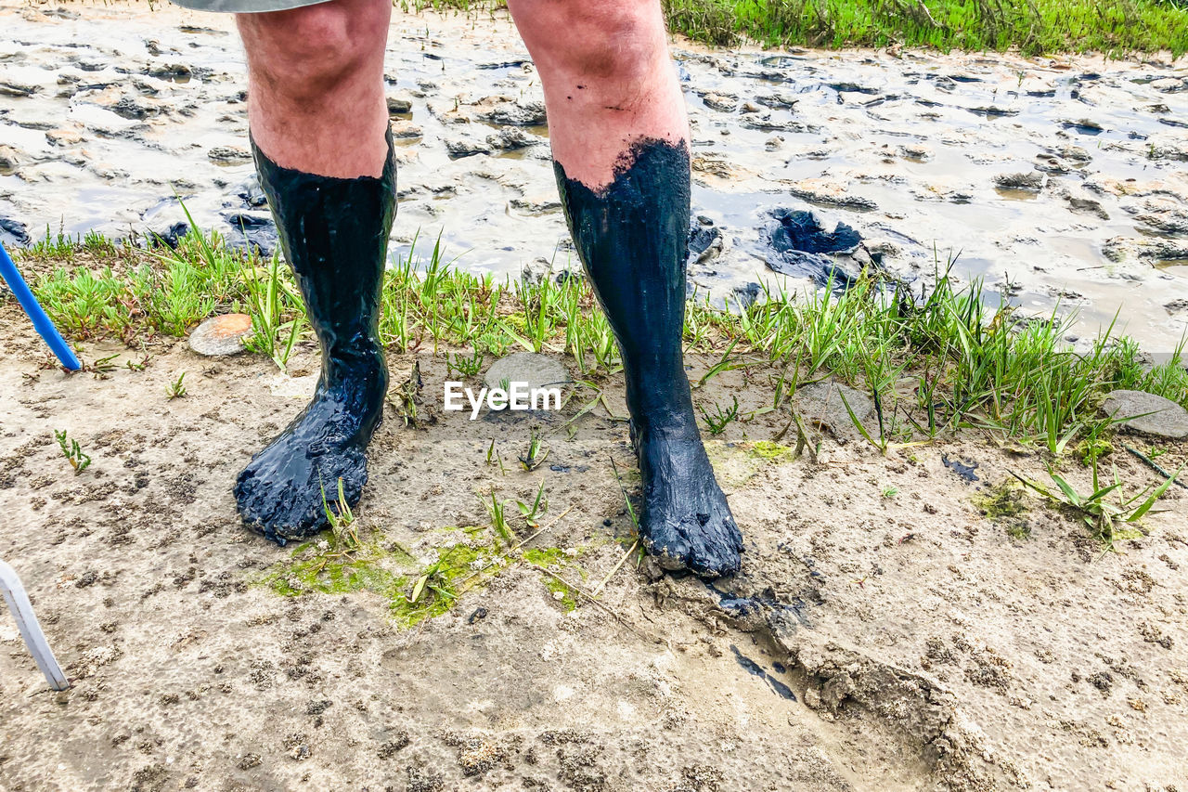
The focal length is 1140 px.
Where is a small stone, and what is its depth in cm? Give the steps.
Location: (526, 371)
Endpoints: (487, 371), (568, 372)
Span in the image = sqrt((568 - 487)^2 + (372 - 371)^2) = 81 px
Physical span: about 9.0 cm
Distance = focal length * physical span / span in the image = 1140 * 9.0 / 81 = 126.7 cm
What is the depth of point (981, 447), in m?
1.145
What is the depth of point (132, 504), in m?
1.018
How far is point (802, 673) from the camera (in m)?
0.880
